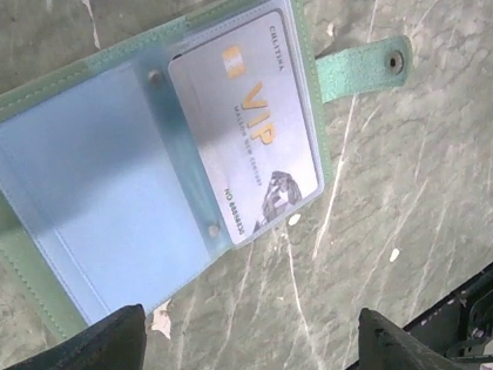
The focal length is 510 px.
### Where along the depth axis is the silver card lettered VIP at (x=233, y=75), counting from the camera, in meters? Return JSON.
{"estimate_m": 0.201}

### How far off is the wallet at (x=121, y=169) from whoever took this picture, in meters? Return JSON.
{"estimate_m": 0.188}

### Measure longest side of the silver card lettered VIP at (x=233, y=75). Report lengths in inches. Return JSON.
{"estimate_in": 3.4}

